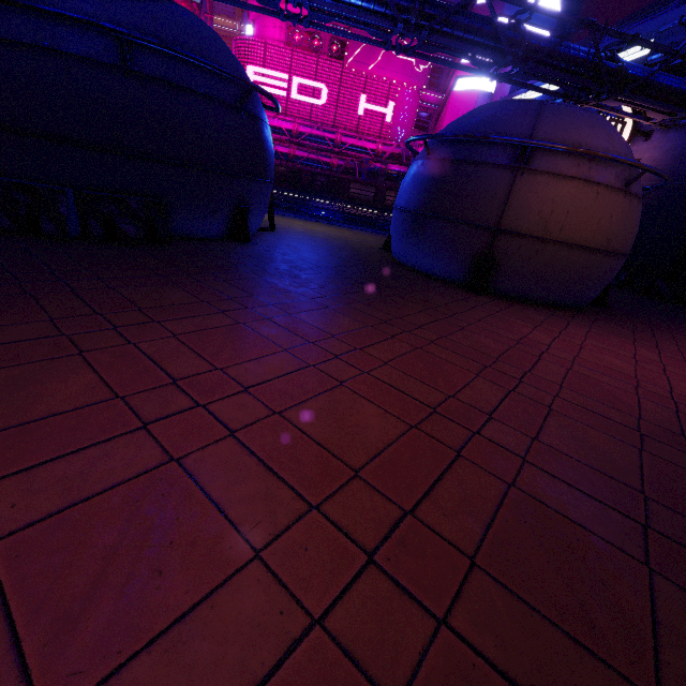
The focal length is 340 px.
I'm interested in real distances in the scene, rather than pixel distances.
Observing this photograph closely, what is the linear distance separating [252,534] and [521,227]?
944cm

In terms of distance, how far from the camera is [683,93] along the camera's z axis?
16.4 m

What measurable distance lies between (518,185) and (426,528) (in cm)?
914

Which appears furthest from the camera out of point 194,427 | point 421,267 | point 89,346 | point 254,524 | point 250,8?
point 250,8

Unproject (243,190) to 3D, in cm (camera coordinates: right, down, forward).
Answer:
(-268, -413, 927)

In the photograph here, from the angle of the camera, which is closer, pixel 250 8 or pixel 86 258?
pixel 86 258

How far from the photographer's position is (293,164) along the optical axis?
4066 centimetres

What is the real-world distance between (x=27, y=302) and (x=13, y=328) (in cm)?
73

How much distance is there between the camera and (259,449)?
8.29 feet

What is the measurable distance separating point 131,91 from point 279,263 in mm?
4427

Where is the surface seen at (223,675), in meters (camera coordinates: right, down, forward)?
(-0.48, 1.32, 1.36)

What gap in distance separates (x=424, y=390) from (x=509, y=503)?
150 cm

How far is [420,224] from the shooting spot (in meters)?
10.3

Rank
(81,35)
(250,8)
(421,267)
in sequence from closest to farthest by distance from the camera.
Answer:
(81,35) < (421,267) < (250,8)

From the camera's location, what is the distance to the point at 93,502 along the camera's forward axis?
192 cm

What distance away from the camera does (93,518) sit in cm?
183

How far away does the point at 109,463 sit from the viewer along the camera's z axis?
2.17 metres

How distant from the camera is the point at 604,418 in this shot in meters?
4.04

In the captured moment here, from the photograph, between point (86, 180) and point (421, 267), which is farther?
point (421, 267)

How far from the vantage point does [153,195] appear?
7.83 m

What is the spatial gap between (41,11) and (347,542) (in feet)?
32.2

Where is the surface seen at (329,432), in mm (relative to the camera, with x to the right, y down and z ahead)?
(-112, 745, 2855)

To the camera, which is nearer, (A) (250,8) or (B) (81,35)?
(B) (81,35)
